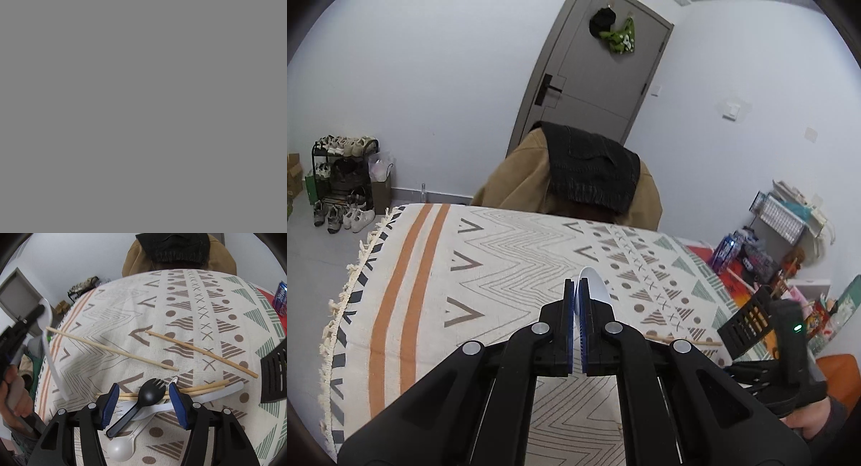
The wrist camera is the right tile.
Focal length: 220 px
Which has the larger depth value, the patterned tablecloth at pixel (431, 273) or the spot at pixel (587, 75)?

The spot at pixel (587, 75).

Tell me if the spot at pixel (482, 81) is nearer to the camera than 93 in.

Yes.

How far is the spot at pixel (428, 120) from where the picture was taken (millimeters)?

About 1112 mm.

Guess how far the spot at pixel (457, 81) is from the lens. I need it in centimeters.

About 103.9 cm.

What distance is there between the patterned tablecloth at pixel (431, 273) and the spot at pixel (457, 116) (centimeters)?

About 139.4 cm.

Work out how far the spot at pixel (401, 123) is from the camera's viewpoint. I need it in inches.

About 40.6 in.

